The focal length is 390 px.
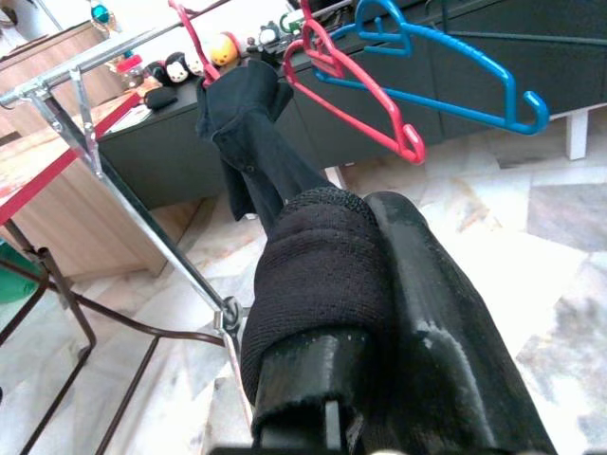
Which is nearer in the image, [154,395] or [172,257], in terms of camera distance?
[172,257]

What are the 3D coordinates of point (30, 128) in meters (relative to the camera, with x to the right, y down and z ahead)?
(-0.856, -0.279, 1.218)

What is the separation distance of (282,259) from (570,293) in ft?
3.366

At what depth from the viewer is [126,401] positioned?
97.7cm

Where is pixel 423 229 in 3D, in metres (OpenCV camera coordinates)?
(0.024, 0.003, 0.074)

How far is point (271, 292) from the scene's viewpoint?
0.208 ft

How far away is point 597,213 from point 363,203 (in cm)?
116.6

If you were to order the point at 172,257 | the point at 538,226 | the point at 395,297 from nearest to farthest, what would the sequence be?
the point at 395,297 → the point at 172,257 → the point at 538,226

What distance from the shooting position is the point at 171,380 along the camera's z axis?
3.753 ft

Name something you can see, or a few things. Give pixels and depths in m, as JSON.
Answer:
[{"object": "black cloth", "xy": [322, 285], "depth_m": 0.060}]

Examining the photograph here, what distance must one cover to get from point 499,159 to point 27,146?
131.6 cm

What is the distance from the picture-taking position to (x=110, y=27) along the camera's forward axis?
4.708 ft

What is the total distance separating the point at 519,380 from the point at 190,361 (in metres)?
1.239

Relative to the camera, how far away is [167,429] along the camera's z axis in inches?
40.16

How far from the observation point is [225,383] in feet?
3.474

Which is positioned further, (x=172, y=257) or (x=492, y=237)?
(x=492, y=237)

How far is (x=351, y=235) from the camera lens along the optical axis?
70mm

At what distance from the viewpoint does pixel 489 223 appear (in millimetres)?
1086
